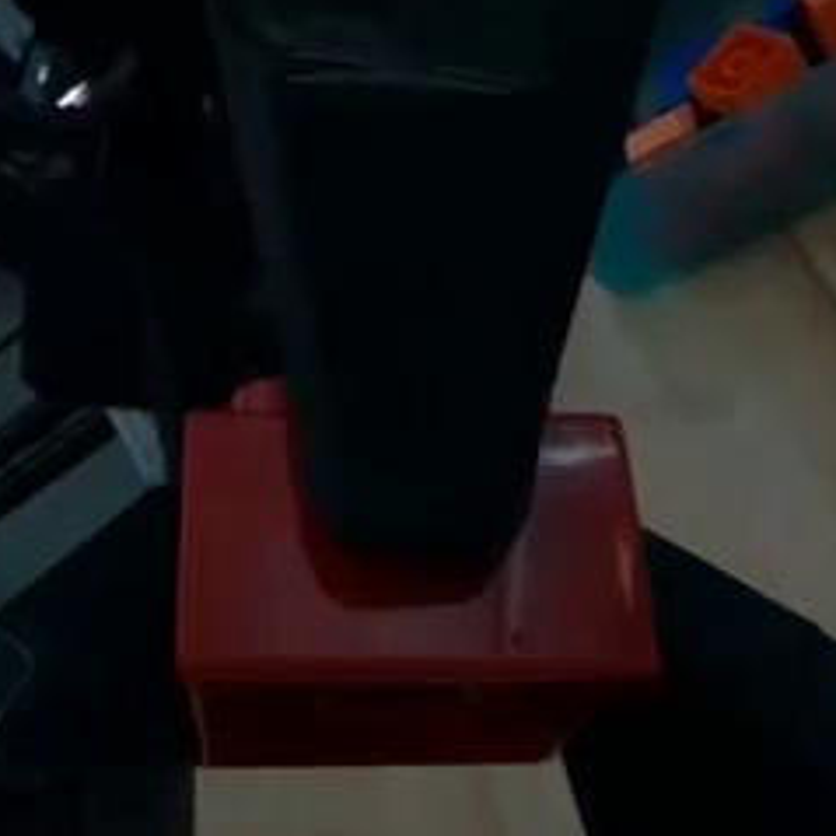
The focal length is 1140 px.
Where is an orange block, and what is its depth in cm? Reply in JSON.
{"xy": [753, 68], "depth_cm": 44.9}
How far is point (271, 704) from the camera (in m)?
0.080
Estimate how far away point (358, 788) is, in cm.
44.6
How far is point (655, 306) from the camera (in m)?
0.490
